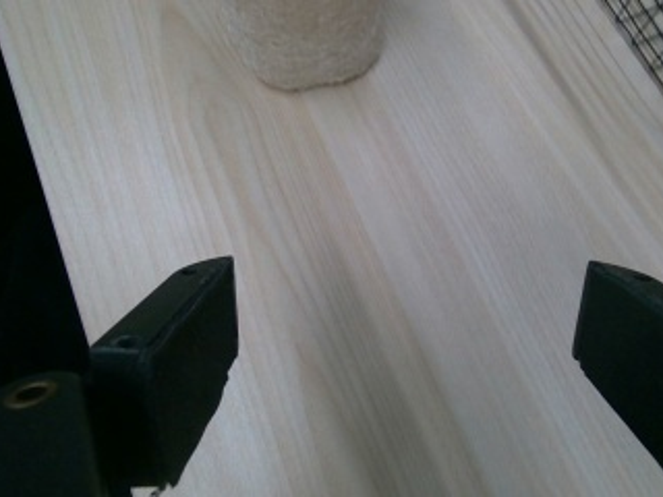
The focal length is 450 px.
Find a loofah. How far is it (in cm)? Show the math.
Pixel: (309, 42)
Edge pixels: (237, 45), (380, 45)
Size in the image = 380 - 237 = 143 px
True size: about 5.6 cm
Depth = focal length * true size / size in the image = 450 * 5.6 / 143 = 17.6 cm
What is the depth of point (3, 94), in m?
0.297
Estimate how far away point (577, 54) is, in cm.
18.9
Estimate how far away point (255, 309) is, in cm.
16.2
